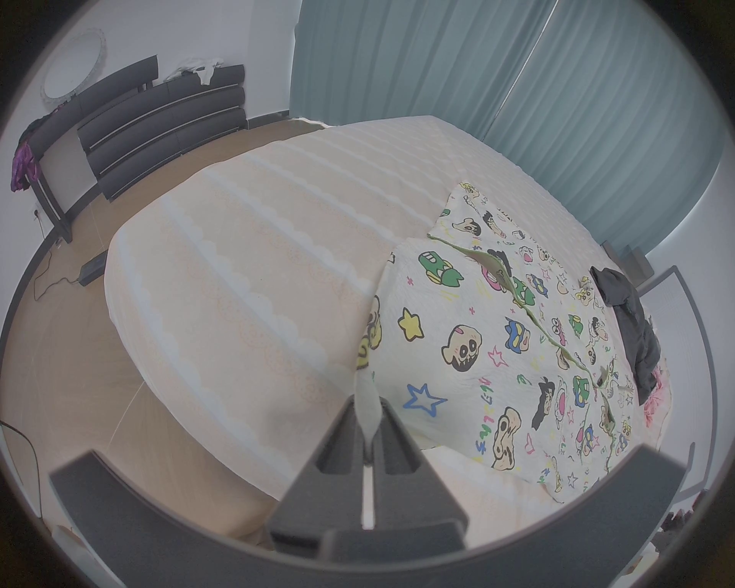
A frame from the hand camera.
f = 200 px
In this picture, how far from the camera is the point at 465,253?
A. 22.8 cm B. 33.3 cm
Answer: A.
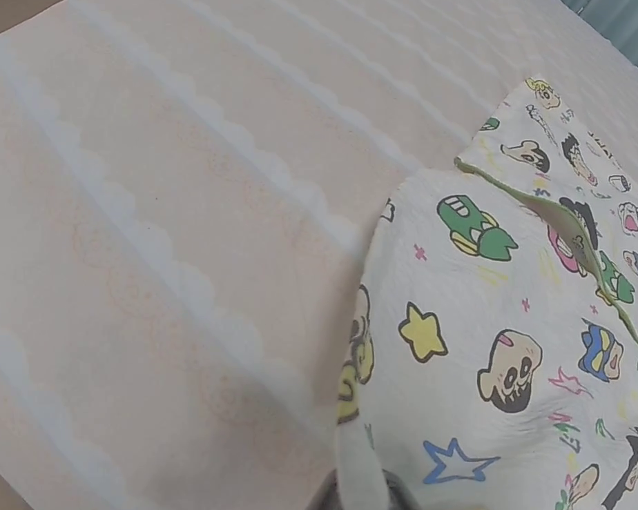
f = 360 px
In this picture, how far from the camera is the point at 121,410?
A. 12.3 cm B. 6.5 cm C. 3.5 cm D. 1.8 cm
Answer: A.
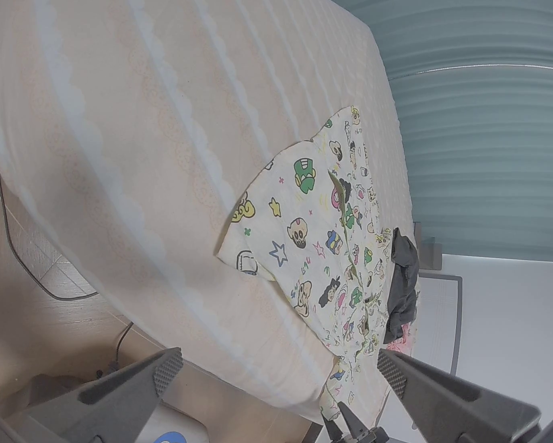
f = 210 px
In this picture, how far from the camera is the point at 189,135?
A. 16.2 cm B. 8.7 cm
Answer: A.
